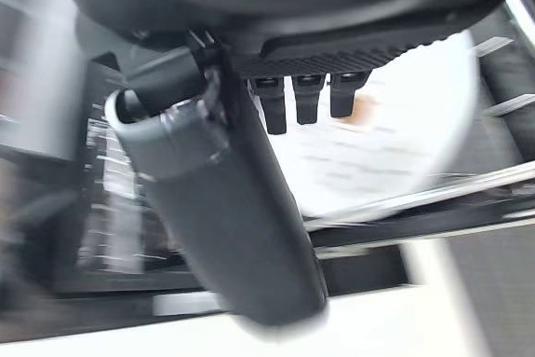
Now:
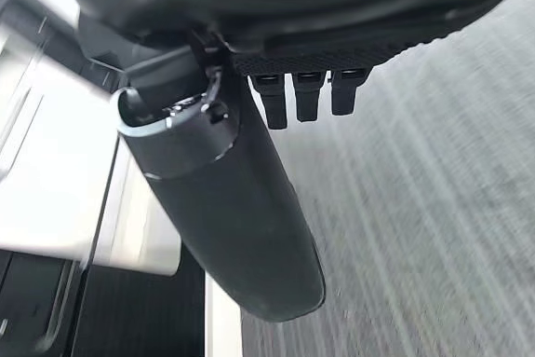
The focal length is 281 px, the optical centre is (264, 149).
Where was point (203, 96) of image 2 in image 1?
moved
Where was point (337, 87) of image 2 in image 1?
on the gripper
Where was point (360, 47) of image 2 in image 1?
on the gripper
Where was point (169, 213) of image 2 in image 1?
on the gripper
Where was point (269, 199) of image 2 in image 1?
on the gripper
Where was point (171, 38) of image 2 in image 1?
on the gripper
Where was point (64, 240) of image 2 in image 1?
hidden
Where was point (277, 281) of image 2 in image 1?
on the gripper
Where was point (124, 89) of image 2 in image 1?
on the gripper
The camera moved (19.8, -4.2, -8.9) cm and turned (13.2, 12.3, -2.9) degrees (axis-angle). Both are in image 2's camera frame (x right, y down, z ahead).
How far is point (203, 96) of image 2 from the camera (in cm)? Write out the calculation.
Same point in image 1: it moved, so can't triangulate
Estimated depth ≈ 6.4 cm
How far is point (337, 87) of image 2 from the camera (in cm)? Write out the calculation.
Same point in image 1: it moves with the camera, so can't triangulate
Estimated depth ≈ 11.0 cm
